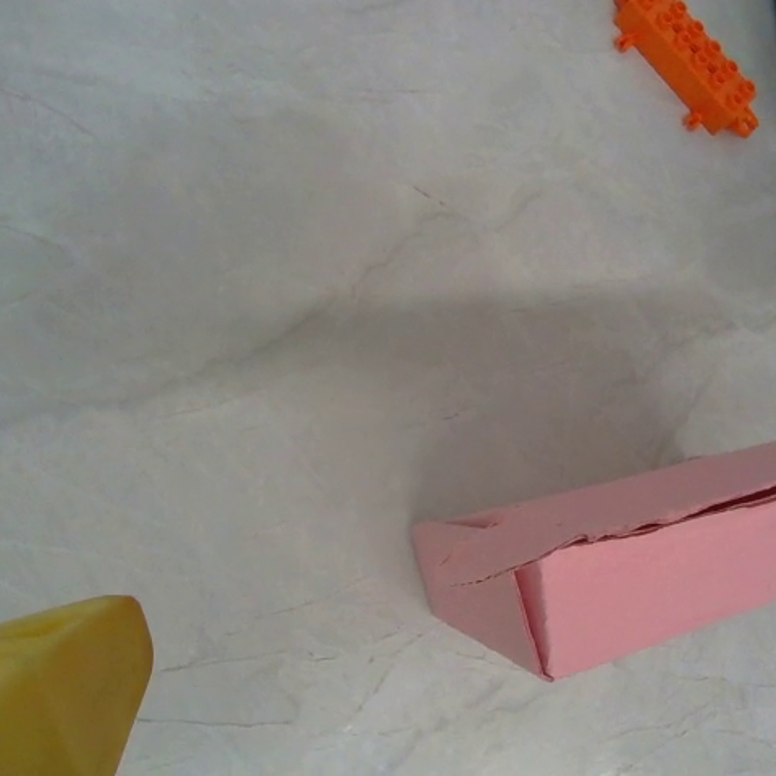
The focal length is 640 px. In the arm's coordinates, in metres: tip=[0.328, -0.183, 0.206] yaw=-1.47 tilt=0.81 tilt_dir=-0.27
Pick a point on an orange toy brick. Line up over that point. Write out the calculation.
Orange toy brick: pixel (708, 81)
Going straight down, the gripper lands at: (300, 597)
Error right in the picture ≈ 0.219 m
Error up in the picture ≈ 0.296 m
Picture right, in the arm's axes = (cos(yaw), sin(yaw)) = (cos(-1.47), sin(-1.47)) = (0.101, -0.995)
Picture up, in the arm's axes = (-sin(yaw), cos(yaw)) = (0.995, 0.101)
Move = error right × picture right + error up × picture up = 0.219 × (0.101, -0.995) + 0.296 × (0.995, 0.101) = (0.317, -0.188) m
New position = tip + move = (0.328, -0.183) + (0.317, -0.188) = (0.645, -0.371) m
Distance to move = √(0.317² + (-0.188)²) = 0.369 m
Lined up already (within 0.02 m)? 0.369 ≥ 0.02, so no
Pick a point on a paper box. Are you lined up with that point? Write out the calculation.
Paper box: pixel (573, 581)
Going straight down, the gripper lands at: (300, 597)
Error right in the picture ≈ 0.063 m
Error up in the picture ≈ 0.007 m
Picture right, in the arm's axes = (cos(yaw), sin(yaw)) = (cos(-1.47), sin(-1.47)) = (0.101, -0.995)
Picture up, in the arm's axes = (-sin(yaw), cos(yaw)) = (0.995, 0.101)
Move = error right × picture right + error up × picture up = 0.063 × (0.101, -0.995) + 0.007 × (0.995, 0.101) = (0.013, -0.062) m
New position = tip + move = (0.328, -0.183) + (0.013, -0.062) = (0.341, -0.245) m
Distance to move = √(0.013² + (-0.062)²) = 0.063 m
Lined up (within 0.02 m)? 0.063 ≥ 0.02, so no
